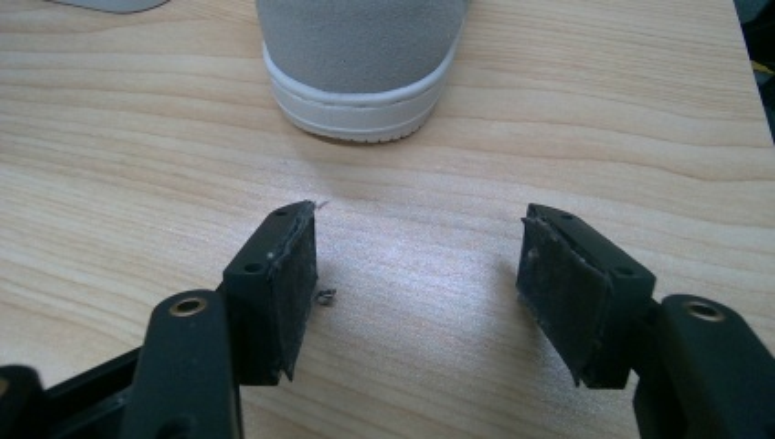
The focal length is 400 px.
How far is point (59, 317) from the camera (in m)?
0.102
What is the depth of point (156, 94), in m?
0.140
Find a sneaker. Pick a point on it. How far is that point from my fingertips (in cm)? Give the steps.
Where the fingertips would meet: at (417, 249), depth ≈ 11.2 cm
Sneaker: at (359, 53), depth ≈ 10.0 cm
Ahead = object depth − fingertip depth = 10.0 − 11.2 = -1.2 cm
Right of the fingertips ≈ -1.6 cm
Down from the fingertips ≈ -5.0 cm
Distance = √(ahead² + right² + down²) = √((-1.2)² + (-1.6)² + (-5.0)²) = 5.4 cm
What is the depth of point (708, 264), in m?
0.112
